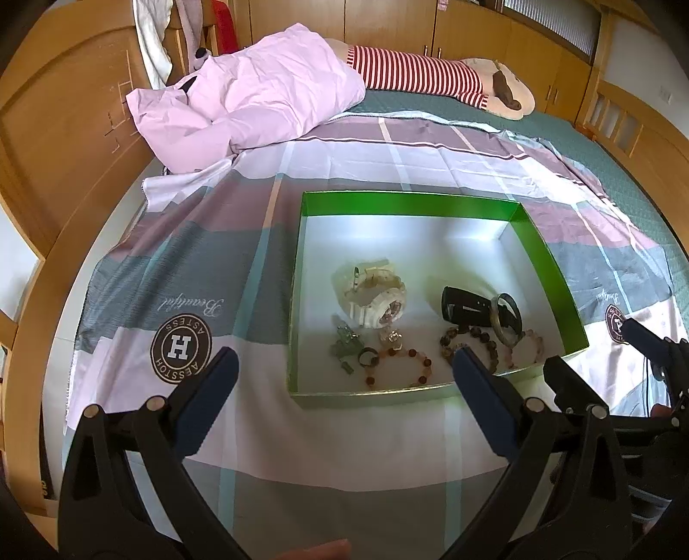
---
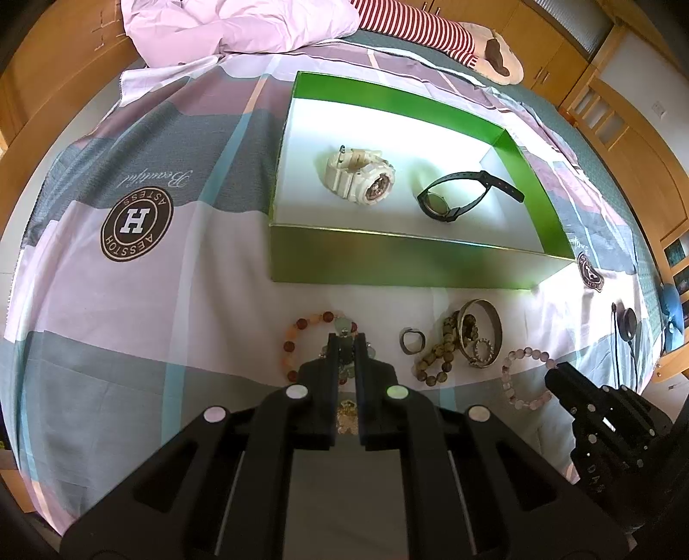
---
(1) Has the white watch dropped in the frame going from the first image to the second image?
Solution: no
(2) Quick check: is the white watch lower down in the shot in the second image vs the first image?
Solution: no
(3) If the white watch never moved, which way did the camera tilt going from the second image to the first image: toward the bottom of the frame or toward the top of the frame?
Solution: toward the top of the frame
